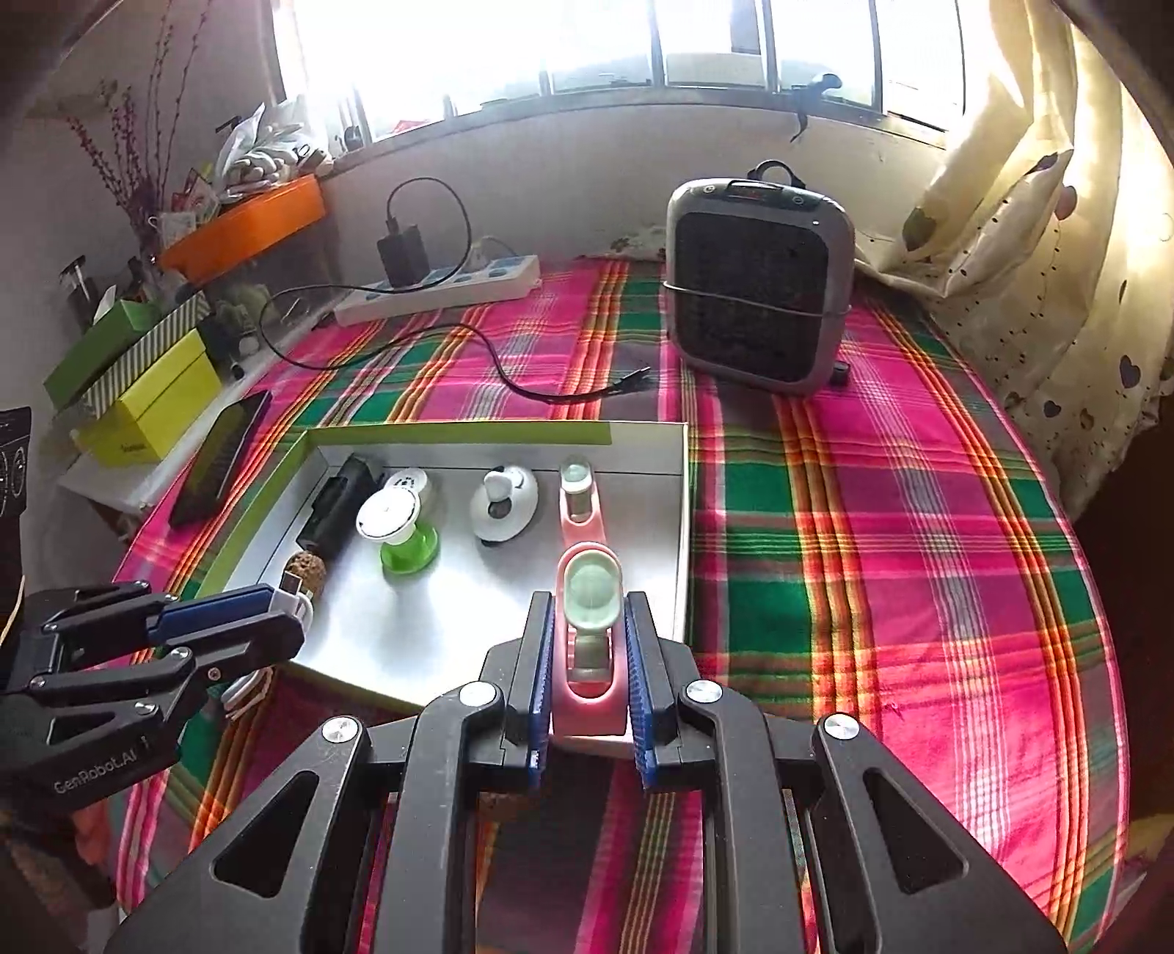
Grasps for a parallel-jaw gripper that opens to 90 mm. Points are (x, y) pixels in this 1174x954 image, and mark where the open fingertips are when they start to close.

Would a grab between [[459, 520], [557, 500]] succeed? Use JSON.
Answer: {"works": true}

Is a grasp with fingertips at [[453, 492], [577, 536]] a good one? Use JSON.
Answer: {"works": true}

